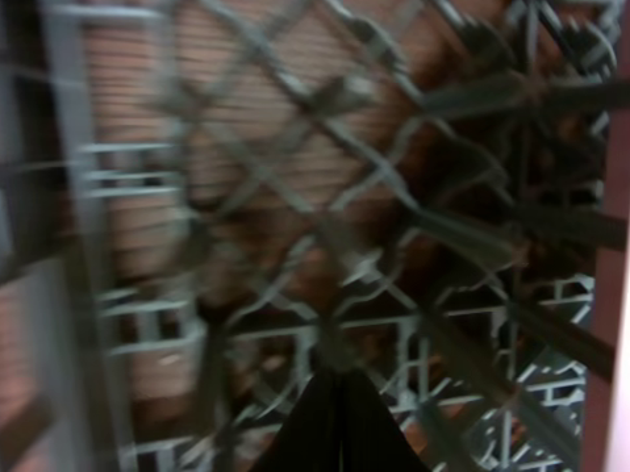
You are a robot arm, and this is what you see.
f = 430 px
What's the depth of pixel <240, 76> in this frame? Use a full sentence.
Pixel <240, 76> has a depth from the camera of 7.7 in.
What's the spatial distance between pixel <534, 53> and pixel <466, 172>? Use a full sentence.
The Euclidean distance from pixel <534, 53> to pixel <466, 172> measures 2.7 in.
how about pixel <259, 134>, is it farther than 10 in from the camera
no
